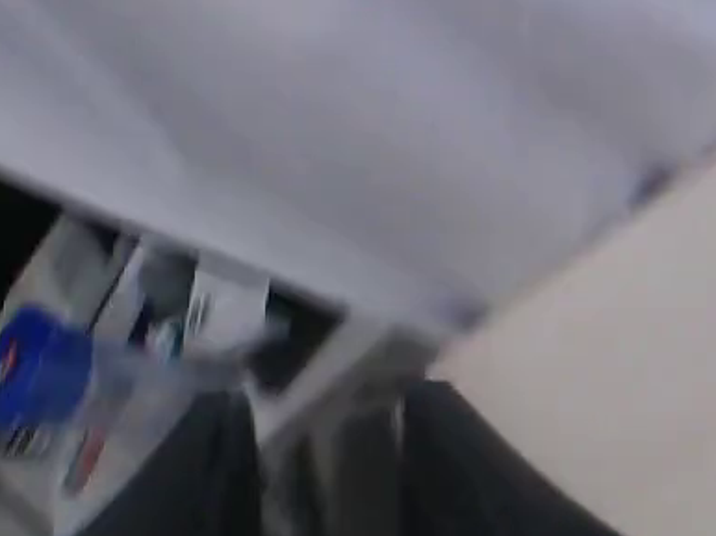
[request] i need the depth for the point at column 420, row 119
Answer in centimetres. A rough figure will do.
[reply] That's 40 cm.
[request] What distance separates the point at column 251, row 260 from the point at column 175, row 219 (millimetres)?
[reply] Just about 40 mm.
